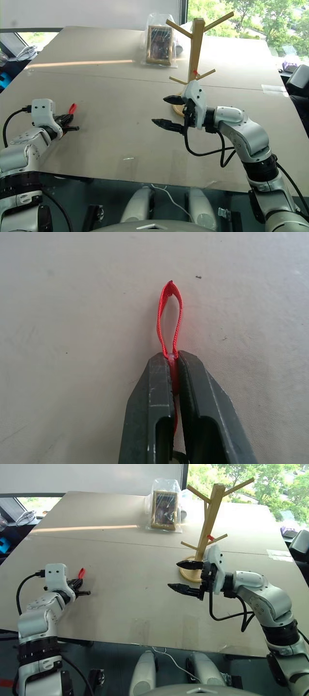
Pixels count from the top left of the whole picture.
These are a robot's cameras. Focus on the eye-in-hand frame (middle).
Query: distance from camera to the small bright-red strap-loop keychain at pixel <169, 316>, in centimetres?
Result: 11.2 centimetres
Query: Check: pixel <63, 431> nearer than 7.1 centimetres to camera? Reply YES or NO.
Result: NO
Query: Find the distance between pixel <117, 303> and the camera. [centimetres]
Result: 12.1 centimetres
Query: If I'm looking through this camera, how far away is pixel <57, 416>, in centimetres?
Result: 9.5 centimetres
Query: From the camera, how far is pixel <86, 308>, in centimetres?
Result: 12.1 centimetres
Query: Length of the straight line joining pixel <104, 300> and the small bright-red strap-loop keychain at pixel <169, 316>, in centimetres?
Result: 4.5 centimetres
